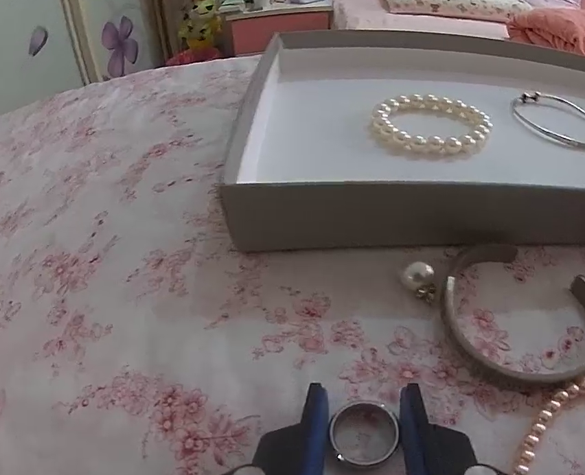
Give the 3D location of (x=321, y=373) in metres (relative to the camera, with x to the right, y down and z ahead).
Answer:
(0.009, 0.044, 0.132)

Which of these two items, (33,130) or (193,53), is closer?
(33,130)

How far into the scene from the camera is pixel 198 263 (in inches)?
6.89

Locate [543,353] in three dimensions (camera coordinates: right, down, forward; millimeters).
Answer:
(88, 39, 126)

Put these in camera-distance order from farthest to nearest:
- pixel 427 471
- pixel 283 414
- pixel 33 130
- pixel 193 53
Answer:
pixel 193 53
pixel 33 130
pixel 283 414
pixel 427 471

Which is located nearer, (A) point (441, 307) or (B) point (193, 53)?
(A) point (441, 307)

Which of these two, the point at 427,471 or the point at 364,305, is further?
the point at 364,305

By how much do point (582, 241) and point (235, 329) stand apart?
6.03 inches

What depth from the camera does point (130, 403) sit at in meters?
0.130

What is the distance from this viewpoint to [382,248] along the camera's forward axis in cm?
17.0

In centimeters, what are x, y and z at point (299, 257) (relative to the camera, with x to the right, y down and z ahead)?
(0.3, 0.8, 17.1)

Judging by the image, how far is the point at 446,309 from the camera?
13.6cm

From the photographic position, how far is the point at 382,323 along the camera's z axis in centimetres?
14.4

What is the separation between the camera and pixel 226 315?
153 mm

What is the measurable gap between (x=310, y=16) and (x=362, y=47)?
1.616 metres

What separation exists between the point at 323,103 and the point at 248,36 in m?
1.724

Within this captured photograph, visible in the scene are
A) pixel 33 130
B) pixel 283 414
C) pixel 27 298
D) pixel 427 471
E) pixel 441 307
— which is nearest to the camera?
pixel 427 471

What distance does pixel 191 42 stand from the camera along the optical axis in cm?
189.3

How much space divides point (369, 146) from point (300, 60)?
0.410 feet

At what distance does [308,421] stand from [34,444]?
107 mm

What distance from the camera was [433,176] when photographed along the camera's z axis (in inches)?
7.96

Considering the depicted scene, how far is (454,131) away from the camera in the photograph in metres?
0.233

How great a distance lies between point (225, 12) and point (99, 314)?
188.0 centimetres
